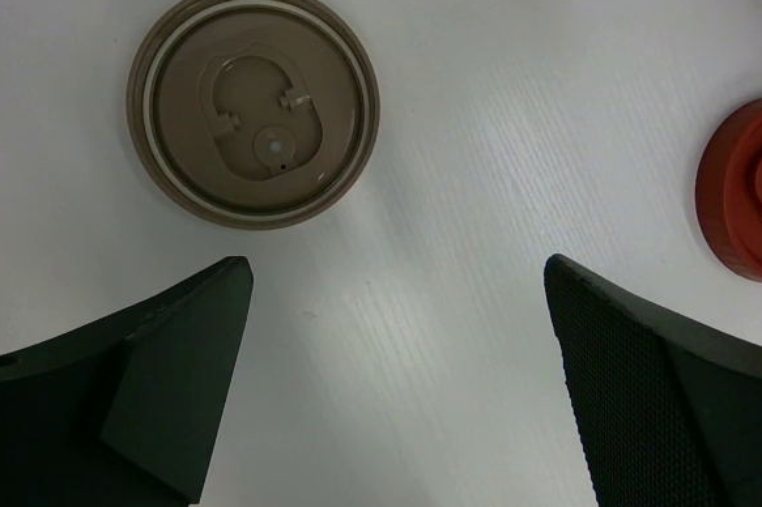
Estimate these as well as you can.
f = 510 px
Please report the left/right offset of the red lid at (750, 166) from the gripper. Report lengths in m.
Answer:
The side offset from the fingertips to the red lid at (750, 166) works out to 0.207m right.
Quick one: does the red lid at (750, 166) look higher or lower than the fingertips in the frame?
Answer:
The red lid at (750, 166) is higher in the frame.
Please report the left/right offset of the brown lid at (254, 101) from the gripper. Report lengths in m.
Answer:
The side offset from the fingertips to the brown lid at (254, 101) works out to 0.069m left.
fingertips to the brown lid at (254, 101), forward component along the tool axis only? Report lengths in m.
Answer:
Moving straight along its axis, the tool tip reaches the level of the brown lid at (254, 101) after 0.118m.
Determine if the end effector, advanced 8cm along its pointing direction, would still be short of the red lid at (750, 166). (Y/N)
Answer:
Y.
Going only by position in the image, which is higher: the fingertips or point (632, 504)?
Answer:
In the image, the fingertips appear higher than point (632, 504).
